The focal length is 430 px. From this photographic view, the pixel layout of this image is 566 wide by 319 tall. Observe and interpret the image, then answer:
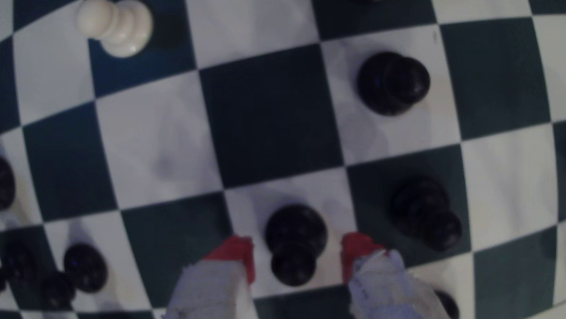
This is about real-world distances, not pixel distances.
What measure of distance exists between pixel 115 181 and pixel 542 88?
0.476 feet

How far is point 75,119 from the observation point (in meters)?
0.128

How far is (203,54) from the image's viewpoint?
123 millimetres

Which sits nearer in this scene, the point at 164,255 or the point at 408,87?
the point at 408,87

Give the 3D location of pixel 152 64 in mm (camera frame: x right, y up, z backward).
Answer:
(-41, 29, -124)

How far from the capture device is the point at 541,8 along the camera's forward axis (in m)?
0.115

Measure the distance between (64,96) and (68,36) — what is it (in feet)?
0.069

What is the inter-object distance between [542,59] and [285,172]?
0.311 ft

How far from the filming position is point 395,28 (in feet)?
0.392

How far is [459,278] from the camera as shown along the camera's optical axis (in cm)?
12.9

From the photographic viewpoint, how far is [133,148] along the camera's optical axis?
12.8 centimetres

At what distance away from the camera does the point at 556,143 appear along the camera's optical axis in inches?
4.77

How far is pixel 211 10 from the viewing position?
0.121 meters

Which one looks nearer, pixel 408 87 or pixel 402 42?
pixel 408 87

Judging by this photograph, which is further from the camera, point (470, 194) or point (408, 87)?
point (470, 194)

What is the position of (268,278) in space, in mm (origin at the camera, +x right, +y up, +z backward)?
(-5, -38, -132)

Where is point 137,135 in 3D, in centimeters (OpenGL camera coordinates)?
(-4.6, 0.7, -12.8)

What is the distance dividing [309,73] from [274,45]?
0.013 meters

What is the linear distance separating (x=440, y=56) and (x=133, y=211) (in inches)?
4.26

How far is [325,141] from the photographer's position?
0.411 feet

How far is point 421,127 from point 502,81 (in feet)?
0.106
